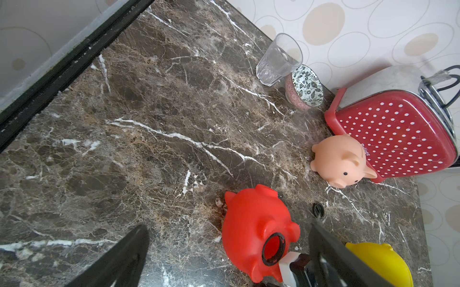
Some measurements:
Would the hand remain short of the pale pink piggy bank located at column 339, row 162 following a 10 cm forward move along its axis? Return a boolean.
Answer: true
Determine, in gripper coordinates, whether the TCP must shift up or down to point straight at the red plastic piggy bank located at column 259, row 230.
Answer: down
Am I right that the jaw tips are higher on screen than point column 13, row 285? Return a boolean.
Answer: true
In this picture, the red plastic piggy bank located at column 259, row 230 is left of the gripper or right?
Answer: right
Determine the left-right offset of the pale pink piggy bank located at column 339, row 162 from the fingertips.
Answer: right by 24.8 cm
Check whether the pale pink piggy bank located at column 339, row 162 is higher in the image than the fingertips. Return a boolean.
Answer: true
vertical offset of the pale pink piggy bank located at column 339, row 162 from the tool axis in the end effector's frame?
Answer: down by 10.9 cm
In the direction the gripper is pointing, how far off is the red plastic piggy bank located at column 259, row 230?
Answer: 7.8 cm
